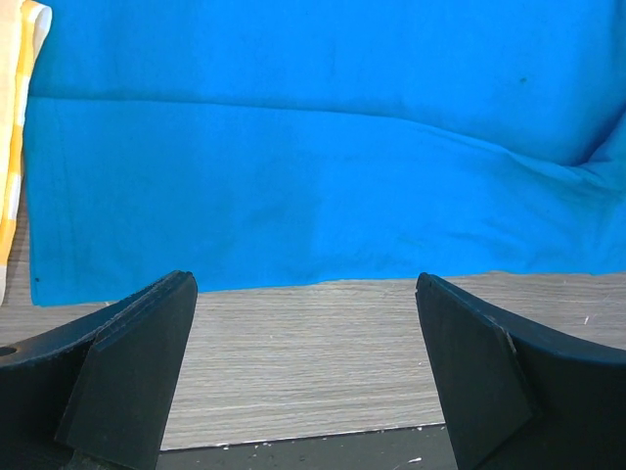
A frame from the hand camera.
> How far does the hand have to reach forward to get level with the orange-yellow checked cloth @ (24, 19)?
0.135 m more.
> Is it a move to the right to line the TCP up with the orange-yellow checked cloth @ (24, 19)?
No
